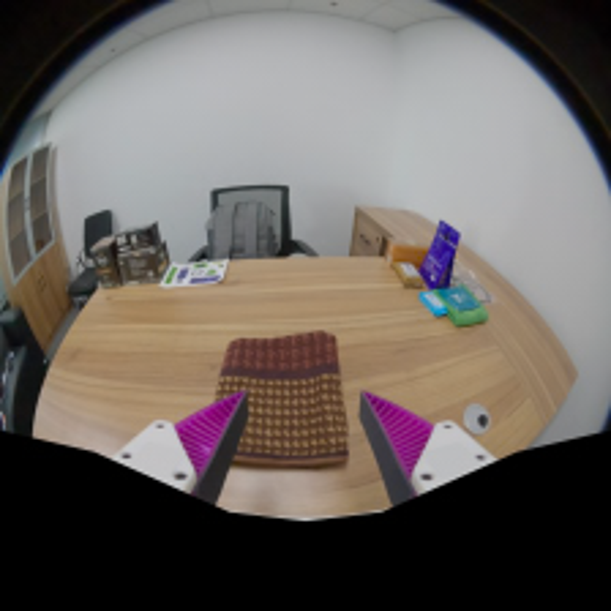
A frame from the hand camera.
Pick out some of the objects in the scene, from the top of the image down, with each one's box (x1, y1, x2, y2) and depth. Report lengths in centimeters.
- black office chair: [188, 185, 316, 262]; 114.9 cm
- gray backpack: [207, 202, 281, 259]; 102.2 cm
- wooden cabinet: [349, 207, 390, 256]; 126.5 cm
- purple package: [420, 221, 461, 289]; 61.3 cm
- dark cardboard box: [115, 224, 161, 254]; 51.7 cm
- orange box: [385, 240, 428, 267]; 70.8 cm
- brown box: [117, 243, 169, 284]; 55.1 cm
- green packet: [434, 284, 488, 327]; 52.1 cm
- blue packet: [436, 286, 480, 311]; 55.4 cm
- blue packet: [417, 292, 447, 316]; 56.5 cm
- brown patterned towel: [215, 333, 349, 466]; 32.4 cm

